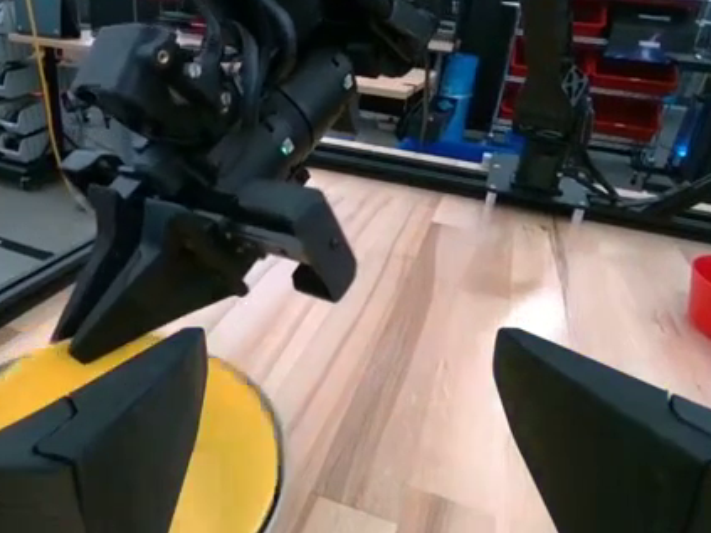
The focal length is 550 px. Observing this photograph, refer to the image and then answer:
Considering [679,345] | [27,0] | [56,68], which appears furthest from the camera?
[56,68]

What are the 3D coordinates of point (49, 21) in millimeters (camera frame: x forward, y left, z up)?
(2504, 1496, 1201)

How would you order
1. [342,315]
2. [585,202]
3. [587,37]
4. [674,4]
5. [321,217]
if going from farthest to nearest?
[587,37] → [674,4] → [585,202] → [342,315] → [321,217]

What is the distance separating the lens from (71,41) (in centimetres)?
246.5

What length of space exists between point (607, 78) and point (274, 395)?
5440mm

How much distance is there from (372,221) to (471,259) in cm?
12.2

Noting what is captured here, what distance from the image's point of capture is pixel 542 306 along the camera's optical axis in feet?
1.621

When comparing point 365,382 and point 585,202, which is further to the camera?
point 585,202

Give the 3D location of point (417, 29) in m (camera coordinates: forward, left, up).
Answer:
(0.304, -0.034, 0.131)

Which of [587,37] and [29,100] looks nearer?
[29,100]

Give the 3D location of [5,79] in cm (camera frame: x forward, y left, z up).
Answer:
(257.0, 176.7, 94.4)

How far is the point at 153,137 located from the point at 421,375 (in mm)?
241

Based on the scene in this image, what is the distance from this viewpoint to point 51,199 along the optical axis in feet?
8.776

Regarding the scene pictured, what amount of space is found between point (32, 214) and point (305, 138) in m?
2.717

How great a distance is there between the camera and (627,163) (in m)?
4.870

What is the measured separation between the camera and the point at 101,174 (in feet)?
0.806

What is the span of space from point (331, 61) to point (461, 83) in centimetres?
355.0

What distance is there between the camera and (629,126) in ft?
16.102

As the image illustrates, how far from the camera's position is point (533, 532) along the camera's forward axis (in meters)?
0.280

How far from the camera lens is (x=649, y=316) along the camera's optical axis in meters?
0.507

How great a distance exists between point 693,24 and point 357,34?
533.3 centimetres

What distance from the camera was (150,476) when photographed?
0.077 metres

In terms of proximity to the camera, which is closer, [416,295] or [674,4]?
[416,295]
